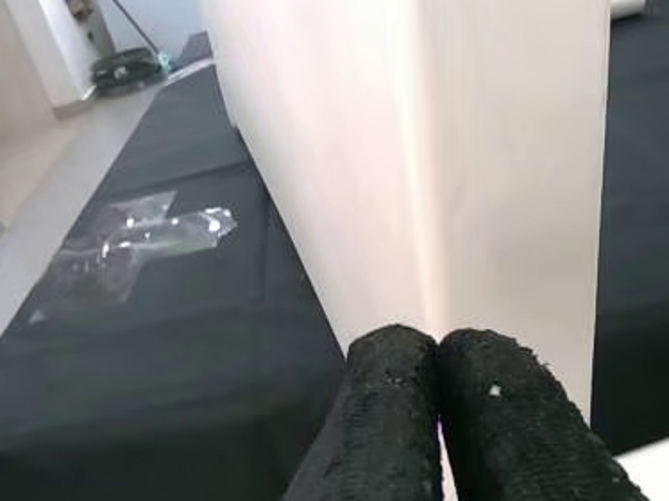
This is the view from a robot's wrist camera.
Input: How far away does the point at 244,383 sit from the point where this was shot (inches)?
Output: Roughly 13.0 inches.
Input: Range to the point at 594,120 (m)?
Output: Roughly 0.130 metres.
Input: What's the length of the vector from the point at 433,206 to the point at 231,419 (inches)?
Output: Roughly 8.3 inches.
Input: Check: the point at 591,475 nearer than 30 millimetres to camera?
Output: No.
